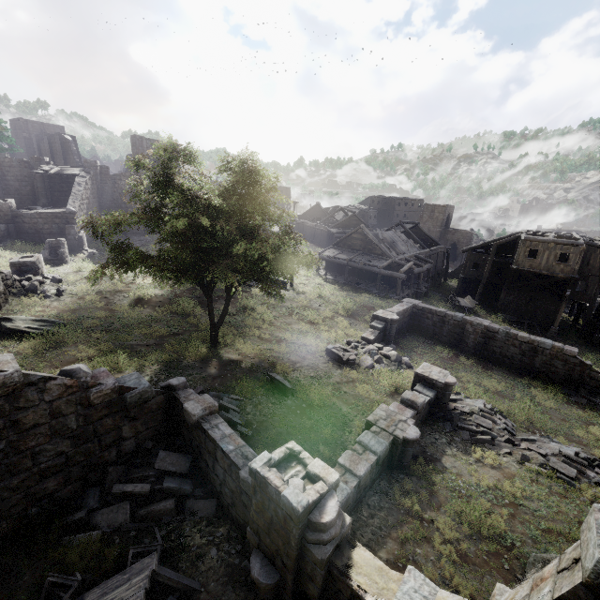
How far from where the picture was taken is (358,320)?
79.7ft

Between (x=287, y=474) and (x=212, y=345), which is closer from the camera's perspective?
(x=287, y=474)

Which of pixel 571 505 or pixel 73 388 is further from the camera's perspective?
pixel 571 505

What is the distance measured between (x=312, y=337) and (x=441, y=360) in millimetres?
8610

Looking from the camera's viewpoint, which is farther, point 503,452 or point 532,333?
point 532,333

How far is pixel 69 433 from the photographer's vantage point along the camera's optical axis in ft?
22.5

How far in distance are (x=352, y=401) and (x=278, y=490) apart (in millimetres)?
8756

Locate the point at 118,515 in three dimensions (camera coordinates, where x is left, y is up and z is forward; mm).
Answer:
(4384, -5200, 7250)

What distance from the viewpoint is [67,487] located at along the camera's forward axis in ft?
23.4

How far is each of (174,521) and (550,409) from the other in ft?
61.2

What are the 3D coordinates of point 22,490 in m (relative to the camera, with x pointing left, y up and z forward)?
(5.94, -4.08, 6.41)

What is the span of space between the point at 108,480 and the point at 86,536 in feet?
3.71

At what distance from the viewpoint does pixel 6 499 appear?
6.23 metres

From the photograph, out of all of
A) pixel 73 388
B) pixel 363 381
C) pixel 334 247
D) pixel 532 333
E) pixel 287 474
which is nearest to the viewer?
pixel 287 474

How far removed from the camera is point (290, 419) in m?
11.8

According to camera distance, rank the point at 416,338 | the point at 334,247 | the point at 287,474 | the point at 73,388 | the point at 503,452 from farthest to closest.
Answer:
1. the point at 334,247
2. the point at 416,338
3. the point at 503,452
4. the point at 73,388
5. the point at 287,474

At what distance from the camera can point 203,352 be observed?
15.0m

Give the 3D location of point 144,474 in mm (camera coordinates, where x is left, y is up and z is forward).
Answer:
(4137, -4662, 8000)

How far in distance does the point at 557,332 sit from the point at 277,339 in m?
27.1

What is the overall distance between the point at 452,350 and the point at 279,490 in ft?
65.2

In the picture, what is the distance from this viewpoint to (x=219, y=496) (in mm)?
7883

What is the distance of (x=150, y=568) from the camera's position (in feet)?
18.6

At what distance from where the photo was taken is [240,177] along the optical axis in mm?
12586
